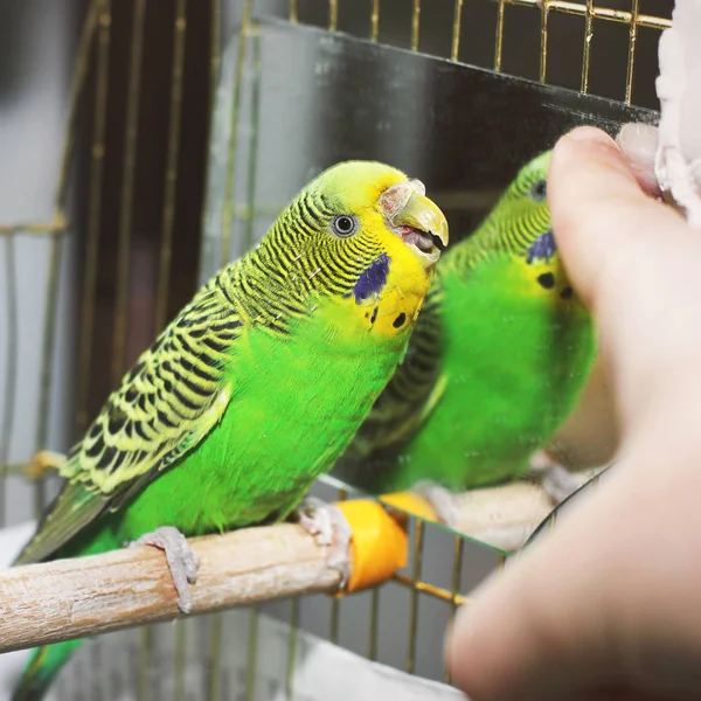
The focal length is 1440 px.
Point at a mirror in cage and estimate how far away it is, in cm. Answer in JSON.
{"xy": [472, 313], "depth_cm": 34.8}
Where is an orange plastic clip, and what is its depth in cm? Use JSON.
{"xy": [373, 543], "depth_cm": 37.6}
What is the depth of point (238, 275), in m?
0.34
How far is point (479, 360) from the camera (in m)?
0.35
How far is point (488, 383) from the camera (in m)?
0.35
